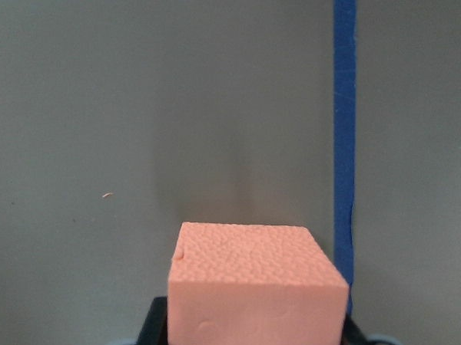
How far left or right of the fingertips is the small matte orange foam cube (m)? About 0.001 m to the right.
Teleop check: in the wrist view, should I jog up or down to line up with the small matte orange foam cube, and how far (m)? Jog 0.028 m up.
